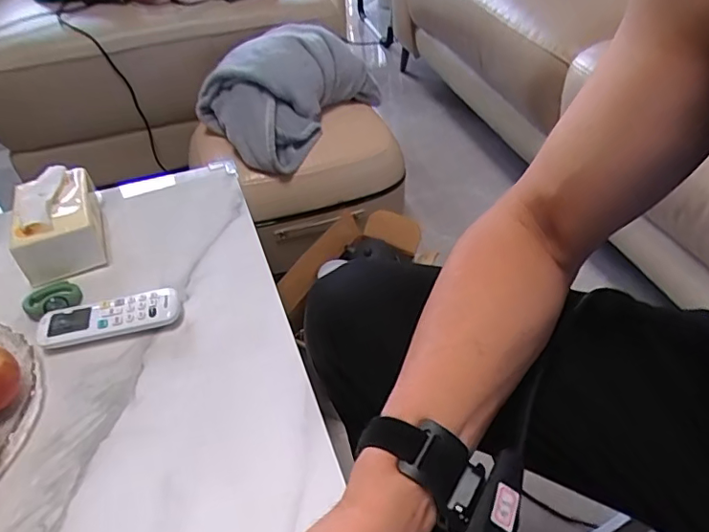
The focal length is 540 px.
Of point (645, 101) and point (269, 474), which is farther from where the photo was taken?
point (269, 474)

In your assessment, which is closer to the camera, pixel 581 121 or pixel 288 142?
pixel 581 121

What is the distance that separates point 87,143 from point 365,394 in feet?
3.331

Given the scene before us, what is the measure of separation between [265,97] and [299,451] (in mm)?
690

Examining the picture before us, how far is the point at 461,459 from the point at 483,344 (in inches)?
2.81

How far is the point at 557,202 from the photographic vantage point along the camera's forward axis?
1.169ft

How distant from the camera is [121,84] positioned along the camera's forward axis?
1027 mm

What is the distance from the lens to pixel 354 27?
271.1 centimetres

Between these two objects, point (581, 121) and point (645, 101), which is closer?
point (645, 101)

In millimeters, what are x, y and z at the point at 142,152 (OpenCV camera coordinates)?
(-485, -259, 1224)

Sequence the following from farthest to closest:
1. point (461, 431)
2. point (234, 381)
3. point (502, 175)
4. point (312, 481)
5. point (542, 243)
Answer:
point (502, 175)
point (234, 381)
point (312, 481)
point (542, 243)
point (461, 431)

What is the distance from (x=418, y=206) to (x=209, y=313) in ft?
3.090

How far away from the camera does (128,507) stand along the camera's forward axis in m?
0.433

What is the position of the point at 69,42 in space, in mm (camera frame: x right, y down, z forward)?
(-521, -409, 981)

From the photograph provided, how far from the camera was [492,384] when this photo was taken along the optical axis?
34.1 cm

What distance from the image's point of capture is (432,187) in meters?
1.510

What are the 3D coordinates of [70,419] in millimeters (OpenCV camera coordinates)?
(-265, 143, 500)

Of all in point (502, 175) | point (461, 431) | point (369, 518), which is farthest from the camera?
point (502, 175)

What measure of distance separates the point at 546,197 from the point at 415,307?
0.152 m

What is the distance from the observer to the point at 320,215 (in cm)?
102.4

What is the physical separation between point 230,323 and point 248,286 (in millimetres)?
55

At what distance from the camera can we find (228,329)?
22.44 inches

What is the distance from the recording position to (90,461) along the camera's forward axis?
467 millimetres
